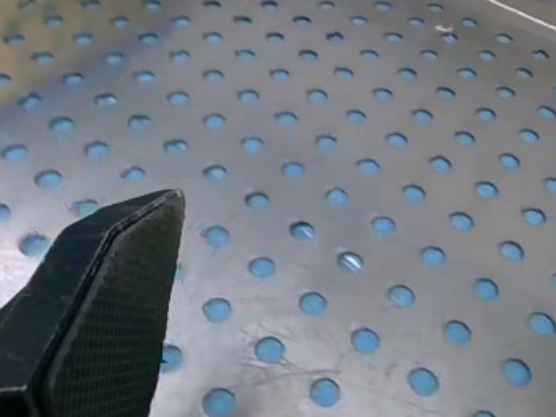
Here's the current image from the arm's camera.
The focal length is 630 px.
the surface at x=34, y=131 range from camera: 0.18 metres
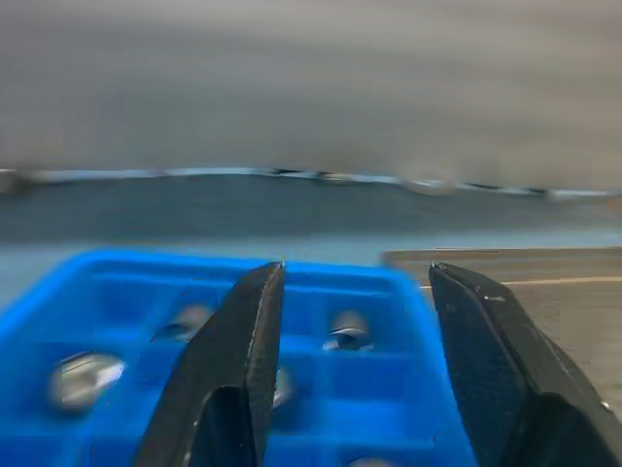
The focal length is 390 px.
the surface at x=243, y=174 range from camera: 0.65 metres
